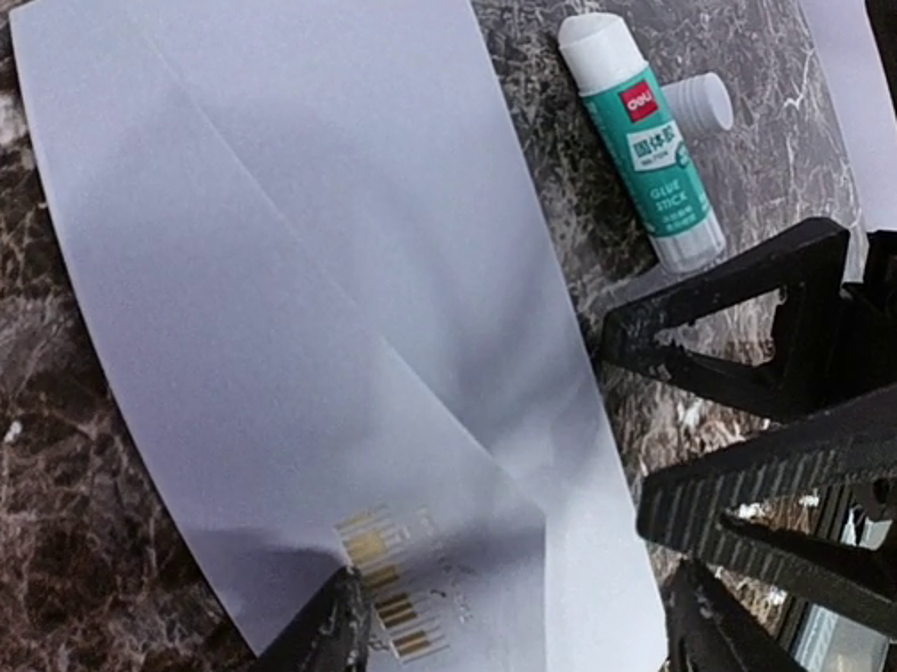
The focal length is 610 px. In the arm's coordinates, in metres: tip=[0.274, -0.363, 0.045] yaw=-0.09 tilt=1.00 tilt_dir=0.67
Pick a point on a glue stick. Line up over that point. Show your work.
Glue stick: pixel (630, 111)
Where the gripper would land: (400, 559)
Offset right in the picture ≈ 0.065 m
Offset up in the picture ≈ 0.112 m
Picture right, in the arm's axes = (cos(yaw), sin(yaw)) = (cos(-0.09), sin(-0.09)) = (0.996, -0.090)
Picture up, in the arm's axes = (-sin(yaw), cos(yaw)) = (0.090, 0.996)
Move = offset right × picture right + offset up × picture up = 0.065 × (0.996, -0.090) + 0.112 × (0.090, 0.996) = (0.075, 0.106) m
New position = tip + move = (0.274, -0.363) + (0.075, 0.106) = (0.349, -0.257) m
Distance to move = √(0.075² + 0.106²) = 0.130 m
Lined up already (within 0.02 m)? 0.130 ≥ 0.02, so no
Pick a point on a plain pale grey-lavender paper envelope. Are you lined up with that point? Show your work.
Plain pale grey-lavender paper envelope: pixel (352, 93)
Where the gripper would land: (400, 559)
Offset right in the picture ≈ -0.016 m
Offset up in the picture ≈ 0.094 m
Picture right, in the arm's axes = (cos(yaw), sin(yaw)) = (cos(-0.09), sin(-0.09)) = (0.996, -0.090)
Picture up, in the arm's axes = (-sin(yaw), cos(yaw)) = (0.090, 0.996)
Move = offset right × picture right + offset up × picture up = -0.016 × (0.996, -0.090) + 0.094 × (0.090, 0.996) = (-0.007, 0.095) m
New position = tip + move = (0.274, -0.363) + (-0.007, 0.095) = (0.267, -0.268) m
Distance to move = √((-0.007)² + 0.095²) = 0.095 m
Lined up (within 0.02 m)? 0.095 ≥ 0.02, so no
